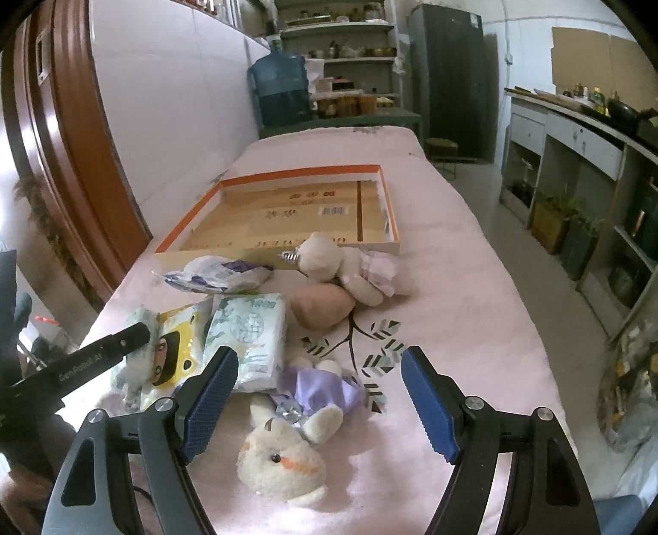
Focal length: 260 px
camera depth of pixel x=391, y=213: 291mm
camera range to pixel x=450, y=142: 1699mm
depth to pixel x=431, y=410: 75mm
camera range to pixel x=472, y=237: 299mm
